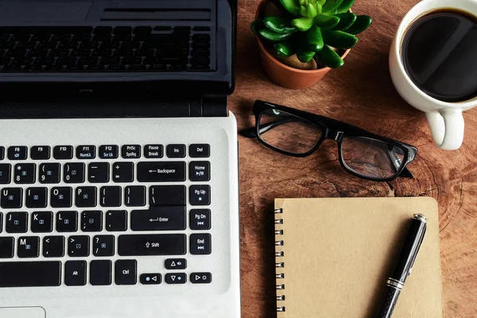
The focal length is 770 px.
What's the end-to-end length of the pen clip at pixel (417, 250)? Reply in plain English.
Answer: I'd say 1.7 in.
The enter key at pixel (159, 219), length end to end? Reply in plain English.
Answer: Estimated 1.6 in.
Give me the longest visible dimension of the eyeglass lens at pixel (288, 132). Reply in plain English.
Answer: Best guess, 2.0 in.
